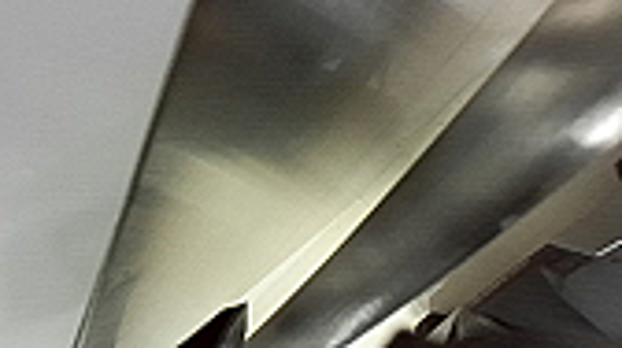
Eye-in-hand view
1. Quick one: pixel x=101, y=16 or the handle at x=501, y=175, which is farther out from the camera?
the handle at x=501, y=175
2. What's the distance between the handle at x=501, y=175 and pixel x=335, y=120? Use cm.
approx. 6.7 cm
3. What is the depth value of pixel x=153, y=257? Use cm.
approx. 14.0 cm
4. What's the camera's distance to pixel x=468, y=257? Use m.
approx. 0.151 m
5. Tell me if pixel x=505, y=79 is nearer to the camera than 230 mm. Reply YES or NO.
YES
